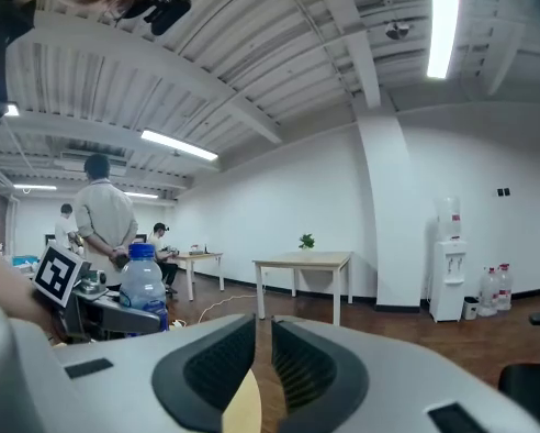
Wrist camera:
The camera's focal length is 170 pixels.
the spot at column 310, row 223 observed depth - 252 cm
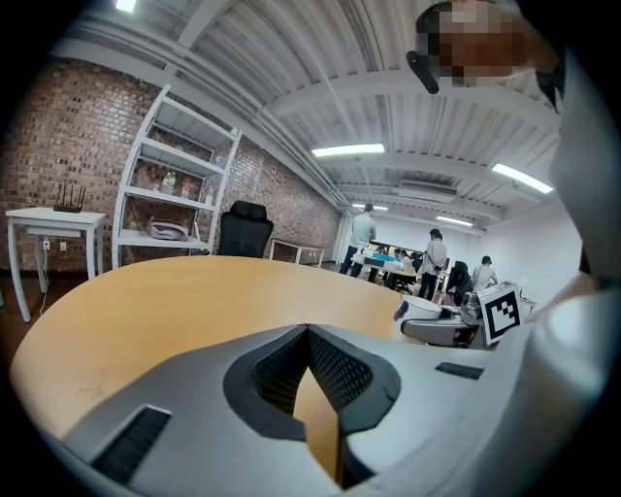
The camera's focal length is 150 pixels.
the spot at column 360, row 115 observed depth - 173 cm
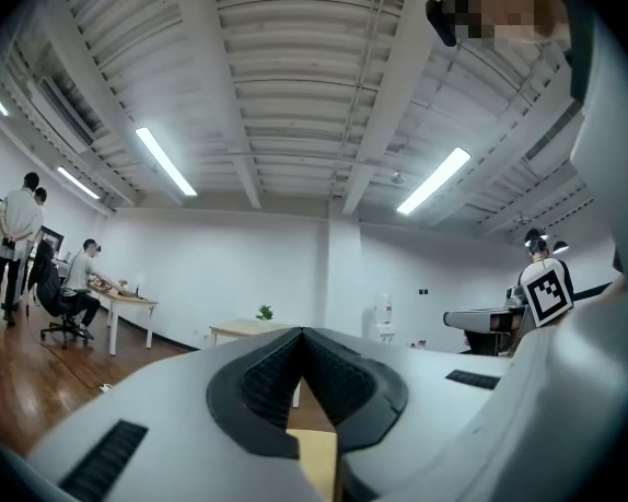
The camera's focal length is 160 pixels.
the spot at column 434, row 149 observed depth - 167 cm
